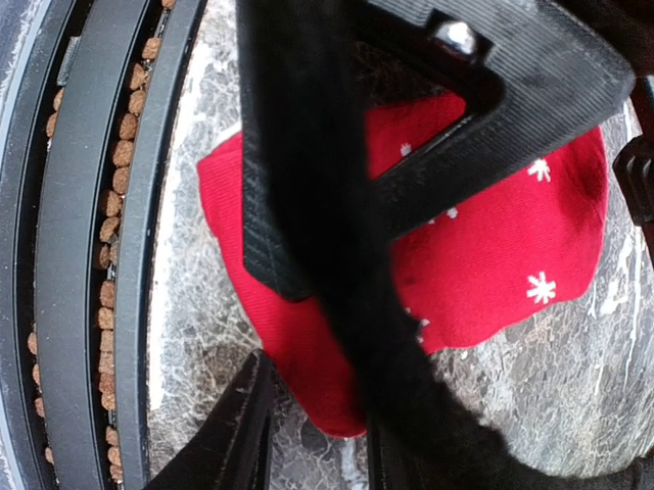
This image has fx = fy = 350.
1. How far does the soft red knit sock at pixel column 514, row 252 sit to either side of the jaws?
My estimate is 6.5 centimeters to the right.
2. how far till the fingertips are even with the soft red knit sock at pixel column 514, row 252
The soft red knit sock at pixel column 514, row 252 is 3.7 centimeters ahead.
